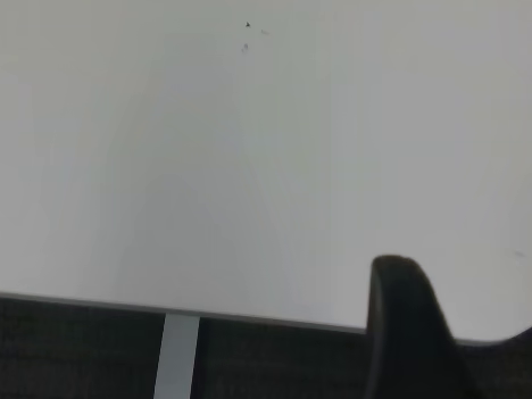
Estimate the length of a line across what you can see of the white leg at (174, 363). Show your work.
Actual span ~ 5.8 cm
Endpoints: (160, 362), (192, 365)
Span in pixels = sqrt((192 - 160)**2 + (365 - 362)**2) = 32 px
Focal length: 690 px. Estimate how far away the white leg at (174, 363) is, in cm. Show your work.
Distance from the camera = focal length * actual span / span in pixels = 690 * 5.8 / 32 = 125.1 cm
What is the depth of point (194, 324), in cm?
124.6
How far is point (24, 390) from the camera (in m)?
1.23
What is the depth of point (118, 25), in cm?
56.7
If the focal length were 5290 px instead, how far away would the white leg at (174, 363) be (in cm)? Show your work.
Distance from the camera = focal length * actual span / span in pixels = 5290 * 5.8 / 32 = 958.8 cm
